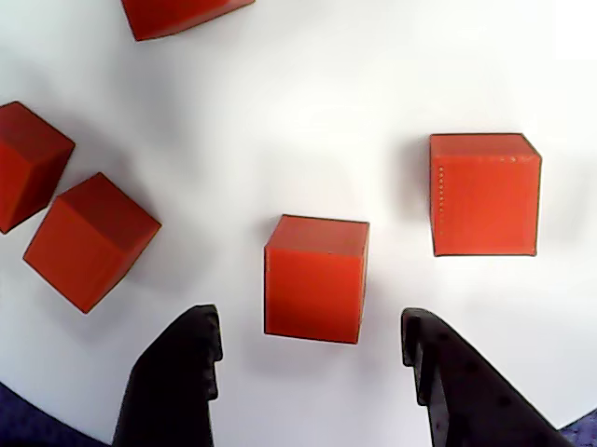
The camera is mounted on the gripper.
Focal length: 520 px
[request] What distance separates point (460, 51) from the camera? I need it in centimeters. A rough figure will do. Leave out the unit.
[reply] 12
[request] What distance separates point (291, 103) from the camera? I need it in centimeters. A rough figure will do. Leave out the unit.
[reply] 13
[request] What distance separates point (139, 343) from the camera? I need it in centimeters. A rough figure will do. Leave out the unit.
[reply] 15
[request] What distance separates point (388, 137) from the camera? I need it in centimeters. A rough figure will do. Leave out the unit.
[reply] 13
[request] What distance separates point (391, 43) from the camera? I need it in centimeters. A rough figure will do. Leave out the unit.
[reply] 12
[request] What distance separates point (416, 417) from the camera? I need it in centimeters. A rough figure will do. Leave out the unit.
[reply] 15
